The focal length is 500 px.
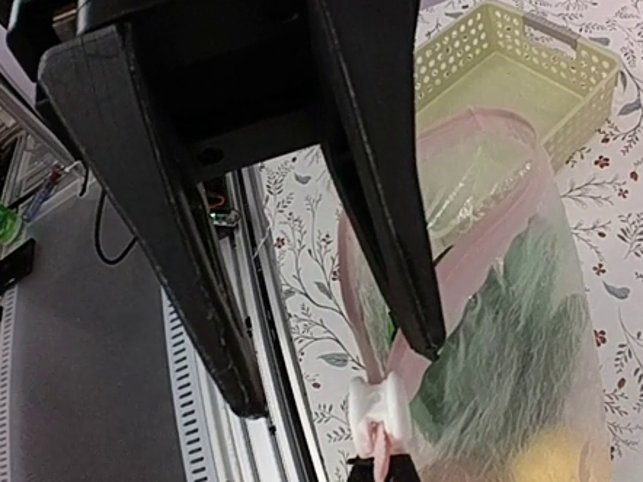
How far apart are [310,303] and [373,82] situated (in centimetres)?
45.0

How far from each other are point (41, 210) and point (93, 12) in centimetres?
90.6

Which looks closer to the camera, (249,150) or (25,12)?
(25,12)

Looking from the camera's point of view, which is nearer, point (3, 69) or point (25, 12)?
point (25, 12)

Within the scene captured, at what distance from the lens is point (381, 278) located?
0.331 ft

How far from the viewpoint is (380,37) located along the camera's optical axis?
0.089m

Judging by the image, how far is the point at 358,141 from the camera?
0.289ft

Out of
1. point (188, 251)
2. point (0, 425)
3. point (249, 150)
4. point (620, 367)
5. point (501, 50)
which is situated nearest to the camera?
point (188, 251)

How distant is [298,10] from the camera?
10.0 cm

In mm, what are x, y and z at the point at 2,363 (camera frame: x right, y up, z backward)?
(-534, -206, -696)

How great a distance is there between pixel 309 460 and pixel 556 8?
2.195 ft

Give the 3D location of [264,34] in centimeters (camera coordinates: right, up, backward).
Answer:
(-1.3, 4.5, -10.3)

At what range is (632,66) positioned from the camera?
0.509 meters

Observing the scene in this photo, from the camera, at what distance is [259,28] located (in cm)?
10.1

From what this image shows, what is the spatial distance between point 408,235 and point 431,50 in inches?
20.80

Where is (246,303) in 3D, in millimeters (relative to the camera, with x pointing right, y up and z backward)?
(-86, -71, -561)

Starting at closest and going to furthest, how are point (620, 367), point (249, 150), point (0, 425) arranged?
point (249, 150), point (620, 367), point (0, 425)

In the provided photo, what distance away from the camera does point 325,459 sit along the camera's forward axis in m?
0.437

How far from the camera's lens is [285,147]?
14.3 centimetres

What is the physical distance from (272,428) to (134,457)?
7.29 inches

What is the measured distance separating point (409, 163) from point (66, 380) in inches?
26.83

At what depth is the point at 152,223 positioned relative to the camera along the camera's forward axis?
8.3 centimetres

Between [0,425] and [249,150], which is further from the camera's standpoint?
[0,425]
